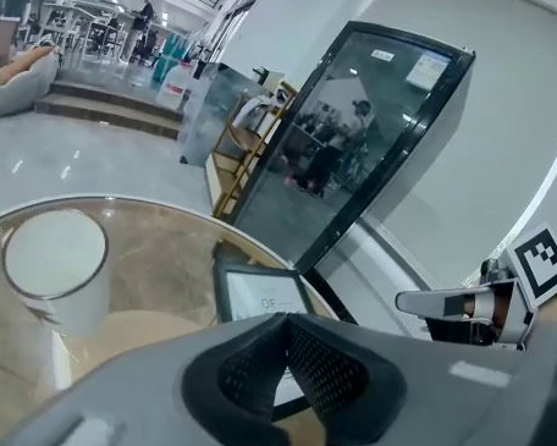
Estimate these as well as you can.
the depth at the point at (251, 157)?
85 cm from the camera.
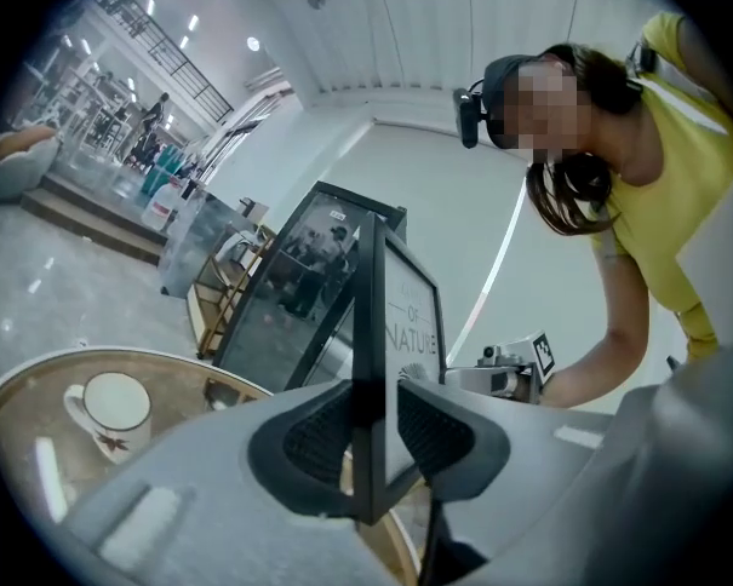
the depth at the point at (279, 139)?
184 cm from the camera.
